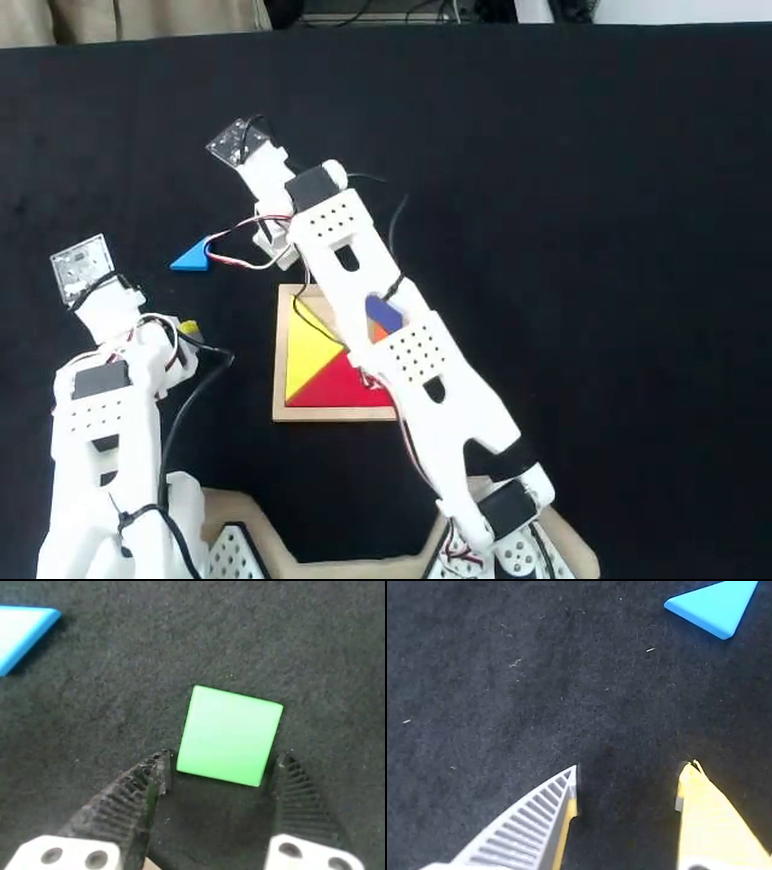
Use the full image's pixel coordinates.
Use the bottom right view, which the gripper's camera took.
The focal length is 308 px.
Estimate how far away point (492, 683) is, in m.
0.134
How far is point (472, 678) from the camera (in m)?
0.133
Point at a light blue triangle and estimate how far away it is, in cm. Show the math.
Position in the image: (716, 606)
Edges: (711, 585), (728, 638)
Size in pixels = sqrt((728 - 711)^2 + (638 - 585)^2) = 56 px
Real size: about 2.4 cm
Distance from the camera = focal length * real size / size in pixels = 308 * 2.4 / 56 = 13.2 cm
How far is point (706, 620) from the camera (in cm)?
13.8
